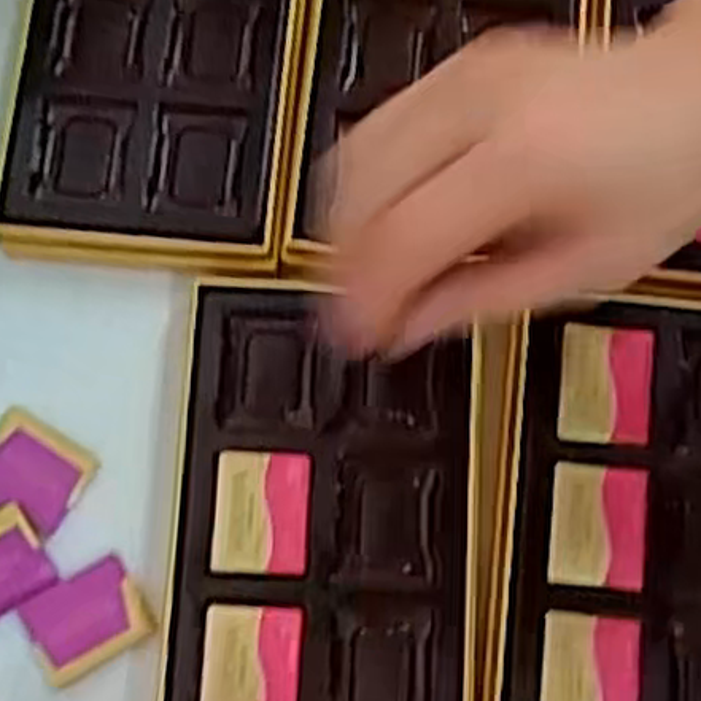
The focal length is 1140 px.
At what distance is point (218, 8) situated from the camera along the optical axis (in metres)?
0.430

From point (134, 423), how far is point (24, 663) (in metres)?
0.091

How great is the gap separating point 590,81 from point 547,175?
0.031 metres

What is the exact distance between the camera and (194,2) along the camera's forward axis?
1.402 ft

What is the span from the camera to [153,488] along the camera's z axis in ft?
1.364

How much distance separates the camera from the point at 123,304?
1.409 ft

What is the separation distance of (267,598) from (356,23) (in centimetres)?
21.2

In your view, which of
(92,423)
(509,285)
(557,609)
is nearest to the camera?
(509,285)

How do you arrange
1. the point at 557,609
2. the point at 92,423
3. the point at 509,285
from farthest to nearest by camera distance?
the point at 92,423
the point at 557,609
the point at 509,285

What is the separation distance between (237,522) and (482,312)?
0.422 ft

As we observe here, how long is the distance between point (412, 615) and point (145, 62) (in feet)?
0.742

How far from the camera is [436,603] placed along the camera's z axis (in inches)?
15.26

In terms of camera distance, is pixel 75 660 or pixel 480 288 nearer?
pixel 480 288

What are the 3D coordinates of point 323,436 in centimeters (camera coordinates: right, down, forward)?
(-0.9, 2.9, 39.1)

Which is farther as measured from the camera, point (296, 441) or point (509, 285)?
point (296, 441)

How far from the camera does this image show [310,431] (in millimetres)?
392

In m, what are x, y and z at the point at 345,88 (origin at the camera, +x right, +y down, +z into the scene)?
(-0.002, -0.099, 0.426)

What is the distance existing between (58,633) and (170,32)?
22.3 centimetres

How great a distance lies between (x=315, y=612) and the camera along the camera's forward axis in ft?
1.248

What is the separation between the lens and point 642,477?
387 millimetres

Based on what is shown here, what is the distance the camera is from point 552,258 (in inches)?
11.39

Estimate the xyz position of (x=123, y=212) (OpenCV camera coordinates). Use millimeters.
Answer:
(-81, -50, 408)

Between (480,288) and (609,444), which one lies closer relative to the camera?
(480,288)
